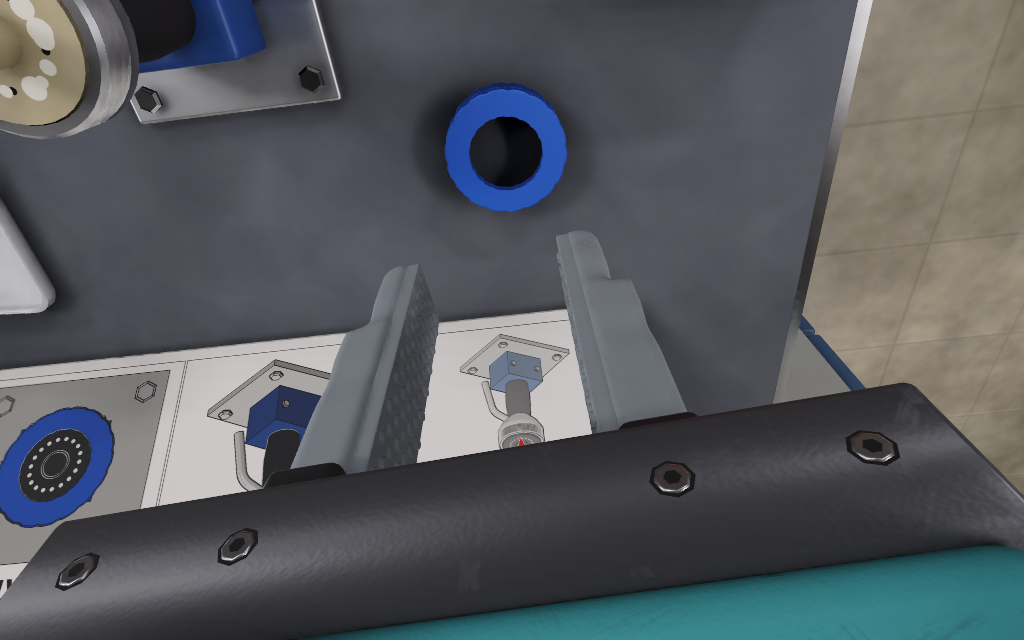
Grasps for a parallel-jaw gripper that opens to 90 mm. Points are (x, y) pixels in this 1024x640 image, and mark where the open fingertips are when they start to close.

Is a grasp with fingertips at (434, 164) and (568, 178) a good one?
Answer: Yes

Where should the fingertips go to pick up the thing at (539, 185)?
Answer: [[425, 150], [583, 141]]

